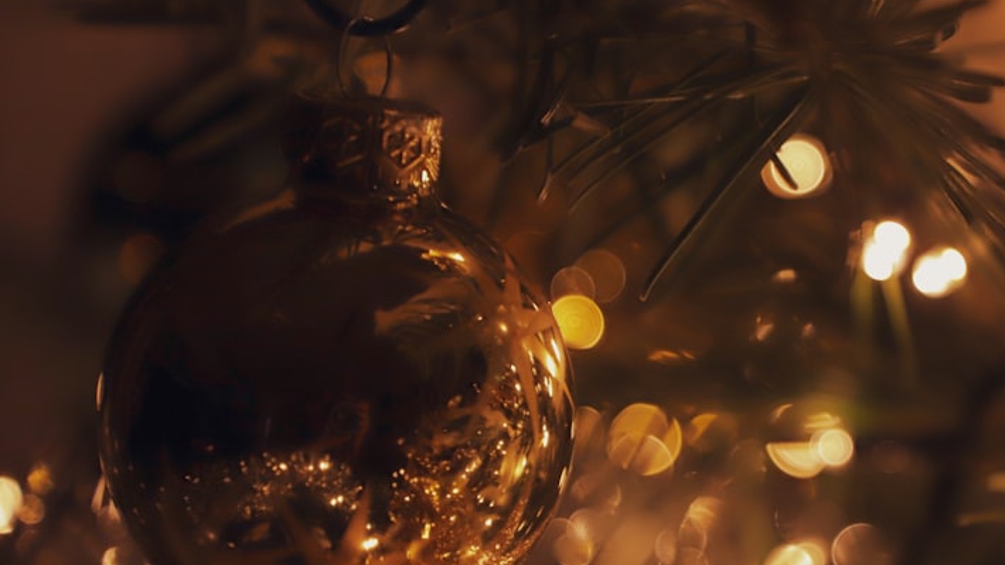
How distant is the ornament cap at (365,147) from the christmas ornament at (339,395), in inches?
Approximately 1.4 inches
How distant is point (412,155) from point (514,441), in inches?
Approximately 1.6 inches
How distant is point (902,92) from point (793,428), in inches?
Approximately 4.0 inches
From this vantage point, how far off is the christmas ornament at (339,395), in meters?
Approximately 0.240 meters
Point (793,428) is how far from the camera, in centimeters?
Approximately 36.5 centimeters
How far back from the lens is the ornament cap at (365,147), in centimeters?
Approximately 25.3 centimeters
